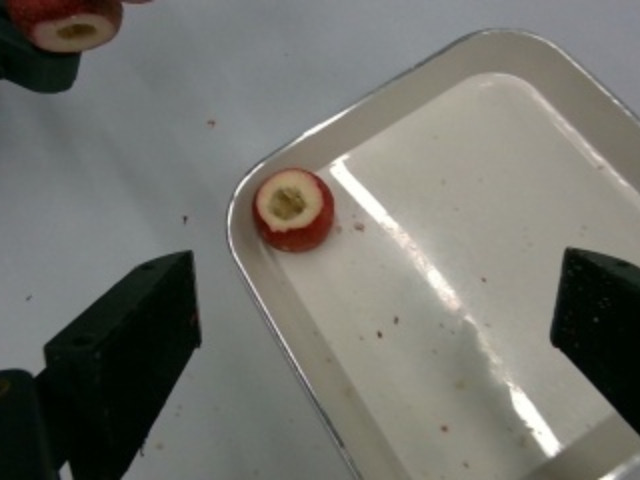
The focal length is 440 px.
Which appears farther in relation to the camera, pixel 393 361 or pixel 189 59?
pixel 189 59

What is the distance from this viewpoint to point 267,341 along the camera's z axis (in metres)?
0.168

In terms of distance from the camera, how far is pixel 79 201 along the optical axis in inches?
7.89

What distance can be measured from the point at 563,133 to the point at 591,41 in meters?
0.050

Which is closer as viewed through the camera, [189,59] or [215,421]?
[215,421]

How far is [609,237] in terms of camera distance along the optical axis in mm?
156

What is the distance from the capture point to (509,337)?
0.497ft

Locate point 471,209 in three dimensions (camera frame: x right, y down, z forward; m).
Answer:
(0.059, -0.012, 0.168)

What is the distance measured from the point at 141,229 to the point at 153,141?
0.142 feet

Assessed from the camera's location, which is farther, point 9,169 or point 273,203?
point 9,169

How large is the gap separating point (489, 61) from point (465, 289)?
3.86 inches

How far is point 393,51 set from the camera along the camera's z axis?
0.653 ft

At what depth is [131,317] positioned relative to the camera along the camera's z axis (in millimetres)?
69

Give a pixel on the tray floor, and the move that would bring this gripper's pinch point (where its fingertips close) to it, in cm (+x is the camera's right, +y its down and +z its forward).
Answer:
[515, 249], offset (6.0, -0.3, 4.8)

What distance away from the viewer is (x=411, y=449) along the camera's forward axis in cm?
14.6

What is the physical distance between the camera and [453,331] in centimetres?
15.5

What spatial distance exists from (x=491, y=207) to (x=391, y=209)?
0.127ft

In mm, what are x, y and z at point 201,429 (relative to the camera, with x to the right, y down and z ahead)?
(-44, 70, 162)
